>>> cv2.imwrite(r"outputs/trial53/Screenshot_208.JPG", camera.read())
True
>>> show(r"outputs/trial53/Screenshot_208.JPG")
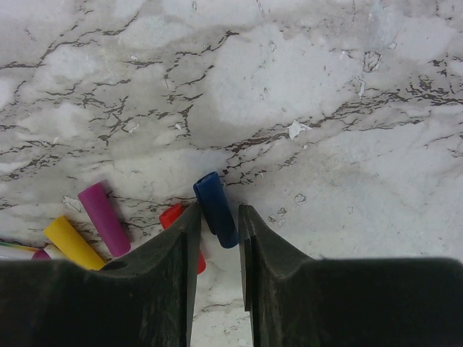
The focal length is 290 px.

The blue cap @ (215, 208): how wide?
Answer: About 14 mm
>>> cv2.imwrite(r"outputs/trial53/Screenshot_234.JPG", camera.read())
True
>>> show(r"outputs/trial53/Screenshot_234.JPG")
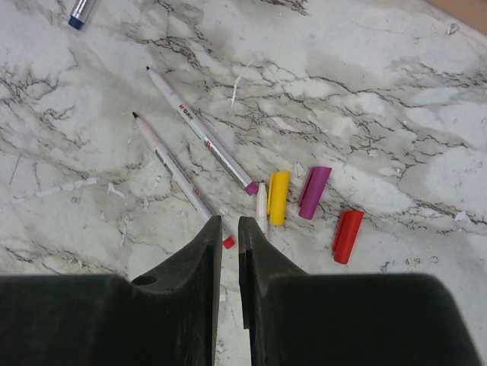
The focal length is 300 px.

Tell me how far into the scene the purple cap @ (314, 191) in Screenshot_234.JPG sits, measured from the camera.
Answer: About 221 mm
